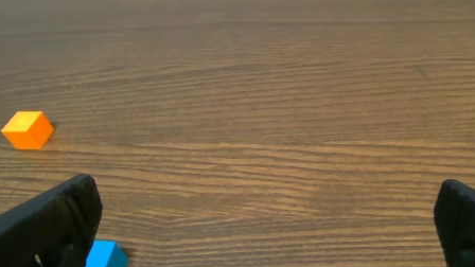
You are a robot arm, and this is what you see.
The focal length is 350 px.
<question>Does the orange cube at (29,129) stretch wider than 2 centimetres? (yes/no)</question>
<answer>Yes</answer>
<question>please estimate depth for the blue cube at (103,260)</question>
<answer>21.7 centimetres</answer>
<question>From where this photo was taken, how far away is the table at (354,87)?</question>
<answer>36.9 centimetres</answer>
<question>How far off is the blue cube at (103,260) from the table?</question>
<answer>27.2 centimetres</answer>
